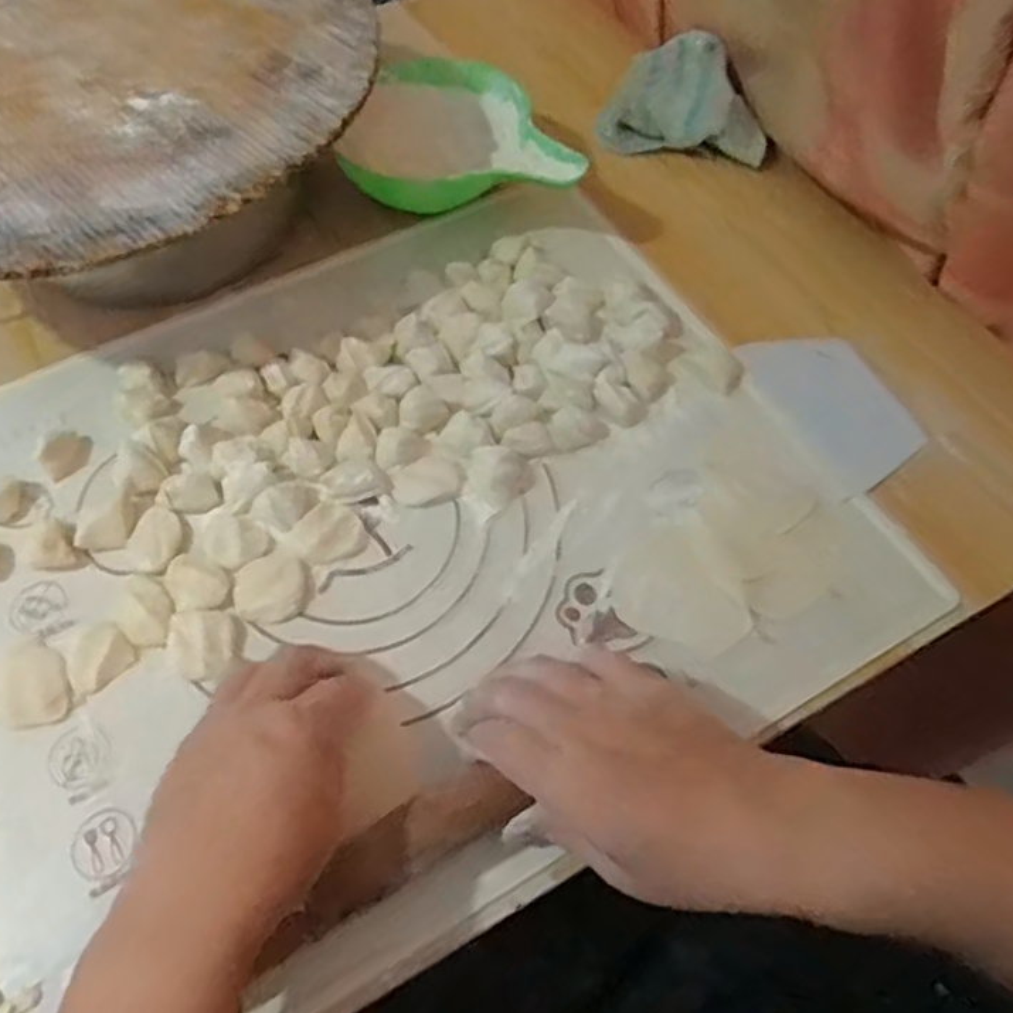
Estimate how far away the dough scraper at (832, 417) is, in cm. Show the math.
Opposite edges: (748, 345), (870, 492)
True size ≈ 11.9 cm
Size in the image = √((870 − 748)² + (492 − 345)²) = 191 px
Focal length ≈ 840 px
Depth = focal length × true size ÷ size in the image = 840 × 11.9 ÷ 191 = 52.3 cm
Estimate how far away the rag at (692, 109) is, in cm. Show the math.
Opposite edges: (595, 132), (764, 132)
True size ≈ 13.3 cm
Size in the image = 764 − 595 = 169 px
Depth = focal length × true size ÷ size in the image = 840 × 13.3 ÷ 169 = 66.1 cm
